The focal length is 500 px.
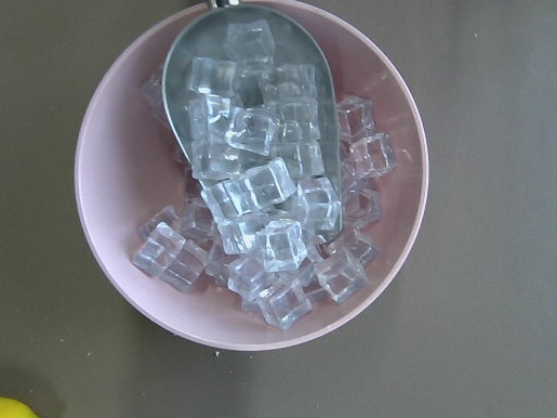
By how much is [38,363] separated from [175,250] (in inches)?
6.60

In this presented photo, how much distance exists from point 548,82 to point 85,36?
35.1 cm

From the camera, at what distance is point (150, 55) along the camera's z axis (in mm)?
300

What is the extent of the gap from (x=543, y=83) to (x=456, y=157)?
0.08 meters

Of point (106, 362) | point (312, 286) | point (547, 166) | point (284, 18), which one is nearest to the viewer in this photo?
point (284, 18)

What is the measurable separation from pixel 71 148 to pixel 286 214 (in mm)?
199

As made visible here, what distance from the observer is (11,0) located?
1.299ft

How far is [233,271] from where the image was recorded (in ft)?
0.99

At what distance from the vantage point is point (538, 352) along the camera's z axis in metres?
0.36

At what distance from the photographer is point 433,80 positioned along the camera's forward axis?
1.204 ft

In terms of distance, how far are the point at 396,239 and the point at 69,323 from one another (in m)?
0.26

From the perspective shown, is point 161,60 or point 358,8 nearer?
point 161,60

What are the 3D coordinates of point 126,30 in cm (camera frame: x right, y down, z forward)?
(-11.7, -13.7, 38.8)

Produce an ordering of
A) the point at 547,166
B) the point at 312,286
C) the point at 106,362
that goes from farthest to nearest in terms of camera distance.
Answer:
1. the point at 106,362
2. the point at 547,166
3. the point at 312,286

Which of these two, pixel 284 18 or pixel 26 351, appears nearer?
pixel 284 18

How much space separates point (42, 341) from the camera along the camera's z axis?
39.0cm

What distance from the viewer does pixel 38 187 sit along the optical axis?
0.39 meters

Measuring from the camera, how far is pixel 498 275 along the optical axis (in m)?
0.36

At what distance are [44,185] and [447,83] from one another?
0.32 meters

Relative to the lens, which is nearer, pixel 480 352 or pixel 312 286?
pixel 312 286

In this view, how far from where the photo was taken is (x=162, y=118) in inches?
13.20

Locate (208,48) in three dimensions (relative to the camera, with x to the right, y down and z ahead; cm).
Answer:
(-4.0, -9.1, 28.4)

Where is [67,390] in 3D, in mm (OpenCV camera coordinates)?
(-161, 138, 388)
